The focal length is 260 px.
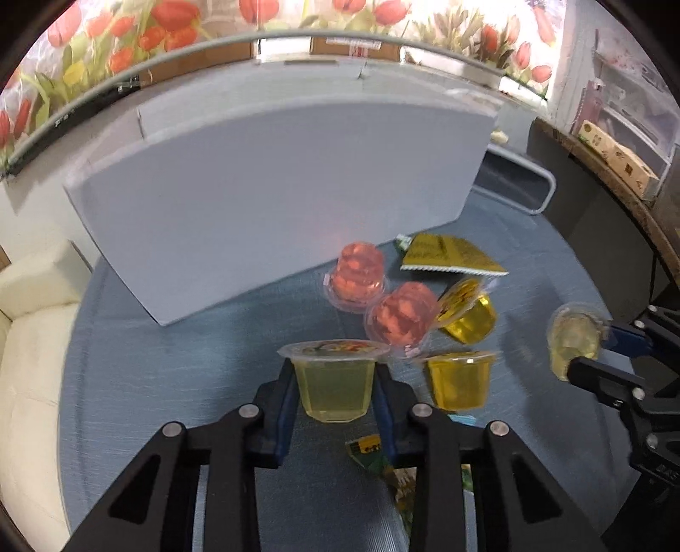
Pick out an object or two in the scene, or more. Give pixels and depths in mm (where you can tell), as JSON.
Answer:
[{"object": "white box", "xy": [276, 187], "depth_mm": 124}, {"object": "yellow snack packet", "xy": [446, 255], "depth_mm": 159}, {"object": "pale green jelly cup", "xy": [334, 382], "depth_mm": 104}, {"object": "cream sofa", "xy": [30, 323]}]

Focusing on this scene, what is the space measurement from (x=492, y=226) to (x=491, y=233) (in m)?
0.016

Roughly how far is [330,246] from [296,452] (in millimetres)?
135

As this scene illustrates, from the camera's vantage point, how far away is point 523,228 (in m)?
0.250

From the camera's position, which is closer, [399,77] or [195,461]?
[195,461]

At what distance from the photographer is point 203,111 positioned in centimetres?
20.8

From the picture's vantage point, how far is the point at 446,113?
128mm

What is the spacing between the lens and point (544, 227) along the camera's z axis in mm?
260

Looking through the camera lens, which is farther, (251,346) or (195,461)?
(251,346)

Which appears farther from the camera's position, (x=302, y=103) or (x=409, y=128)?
(x=409, y=128)

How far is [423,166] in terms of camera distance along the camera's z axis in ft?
0.524

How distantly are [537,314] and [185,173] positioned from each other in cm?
26.6

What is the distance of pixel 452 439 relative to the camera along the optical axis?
2.50 inches

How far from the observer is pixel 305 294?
178 mm

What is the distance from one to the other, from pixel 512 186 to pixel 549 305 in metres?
0.166

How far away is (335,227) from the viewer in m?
0.170

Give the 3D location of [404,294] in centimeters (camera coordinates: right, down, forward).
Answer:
(4.1, 0.0, 15.1)

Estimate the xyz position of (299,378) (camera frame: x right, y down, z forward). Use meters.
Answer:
(-0.015, 0.035, 0.104)
